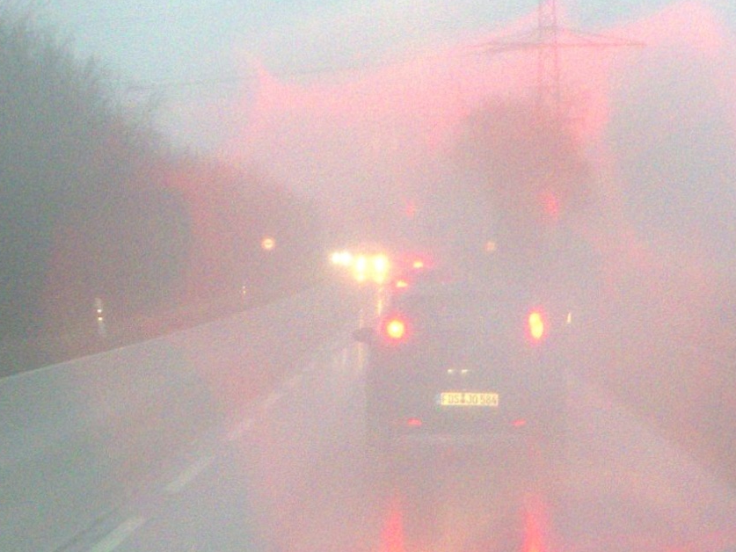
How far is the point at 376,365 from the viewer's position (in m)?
23.7

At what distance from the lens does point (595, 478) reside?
23472mm

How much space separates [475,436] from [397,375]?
78cm

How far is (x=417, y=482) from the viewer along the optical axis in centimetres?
2362

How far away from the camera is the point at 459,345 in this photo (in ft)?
77.9

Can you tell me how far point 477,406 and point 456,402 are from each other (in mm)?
163

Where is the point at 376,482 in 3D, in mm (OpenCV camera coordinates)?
(70, 1621, 23870)

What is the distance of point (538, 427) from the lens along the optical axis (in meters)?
23.7

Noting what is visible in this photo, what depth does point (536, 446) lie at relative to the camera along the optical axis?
23.7 m

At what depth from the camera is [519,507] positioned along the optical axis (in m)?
23.7

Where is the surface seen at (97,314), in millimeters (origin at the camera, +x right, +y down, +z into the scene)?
(-5412, 758, 60341)

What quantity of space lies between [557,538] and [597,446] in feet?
2.58

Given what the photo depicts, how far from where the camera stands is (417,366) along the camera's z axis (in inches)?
934

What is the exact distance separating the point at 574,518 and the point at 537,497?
334 mm

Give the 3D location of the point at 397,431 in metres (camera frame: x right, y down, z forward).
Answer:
(0.23, 1.20, 23.55)

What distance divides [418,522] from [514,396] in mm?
1261

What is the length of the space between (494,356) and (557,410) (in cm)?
66

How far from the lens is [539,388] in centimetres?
2371
